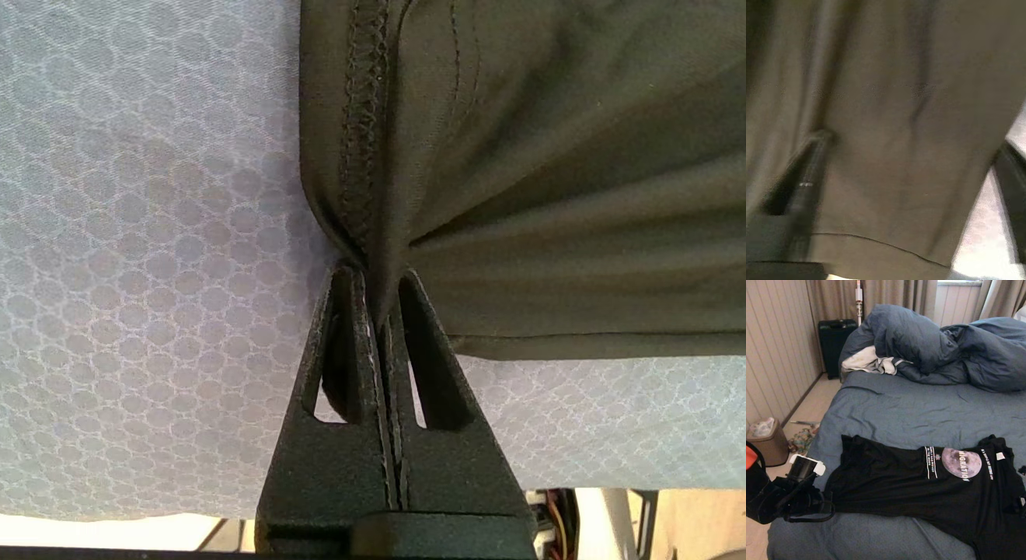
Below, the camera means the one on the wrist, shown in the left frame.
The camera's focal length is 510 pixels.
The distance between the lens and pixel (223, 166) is 11.4 cm.
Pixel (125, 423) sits 13.6 cm from the camera.
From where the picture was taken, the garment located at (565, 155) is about 12.3 cm away.
